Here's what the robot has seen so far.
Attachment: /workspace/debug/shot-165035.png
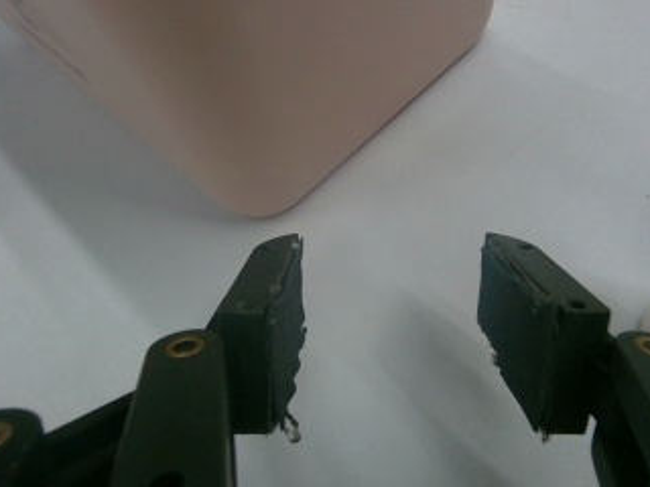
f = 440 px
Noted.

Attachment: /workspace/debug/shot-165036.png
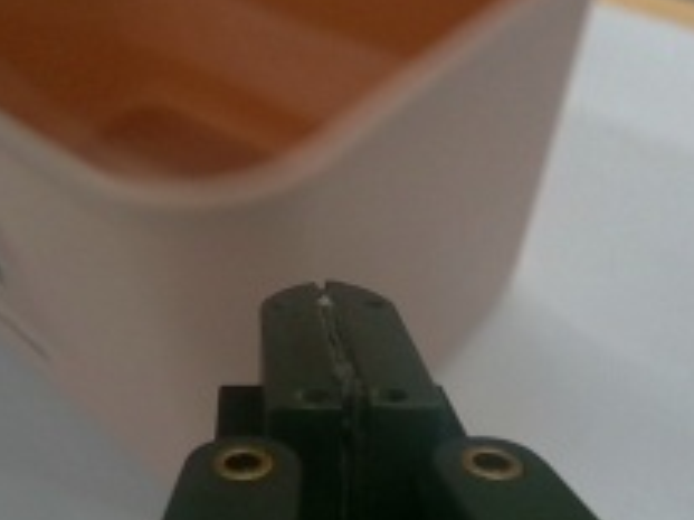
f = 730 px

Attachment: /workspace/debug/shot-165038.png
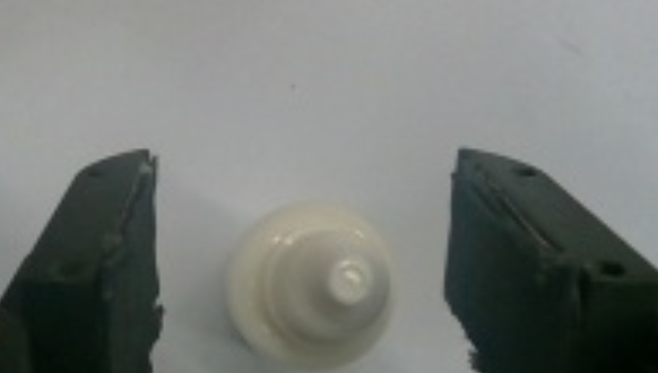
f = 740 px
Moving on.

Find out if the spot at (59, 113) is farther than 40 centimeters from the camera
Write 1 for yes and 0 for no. 0
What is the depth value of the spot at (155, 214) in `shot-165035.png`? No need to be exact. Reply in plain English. The distance from the camera to the spot at (155, 214) in `shot-165035.png` is 17 centimeters.
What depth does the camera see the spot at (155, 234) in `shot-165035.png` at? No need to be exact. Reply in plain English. Relative to the camera, the spot at (155, 234) in `shot-165035.png` sits at a depth of 17 centimeters.
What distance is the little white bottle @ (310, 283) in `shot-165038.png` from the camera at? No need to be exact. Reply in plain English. The little white bottle @ (310, 283) in `shot-165038.png` is at a depth of 18 centimeters.
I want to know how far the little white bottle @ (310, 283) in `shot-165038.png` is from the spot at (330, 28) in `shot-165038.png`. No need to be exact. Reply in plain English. The distance of the little white bottle @ (310, 283) in `shot-165038.png` from the spot at (330, 28) in `shot-165038.png` is about 7 centimeters.
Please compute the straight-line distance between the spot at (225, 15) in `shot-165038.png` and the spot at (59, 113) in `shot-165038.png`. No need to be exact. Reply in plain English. Going straight from the spot at (225, 15) in `shot-165038.png` to the spot at (59, 113) in `shot-165038.png` covers 5 centimeters.
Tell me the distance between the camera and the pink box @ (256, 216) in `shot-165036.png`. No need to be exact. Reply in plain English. The pink box @ (256, 216) in `shot-165036.png` is at a depth of 12 centimeters.
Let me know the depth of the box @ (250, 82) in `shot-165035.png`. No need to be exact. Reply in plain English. Looking through the camera, the box @ (250, 82) in `shot-165035.png` is about 11 centimeters away.
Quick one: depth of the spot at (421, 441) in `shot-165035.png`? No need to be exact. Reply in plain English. The distance from the camera to the spot at (421, 441) in `shot-165035.png` is 12 centimeters.
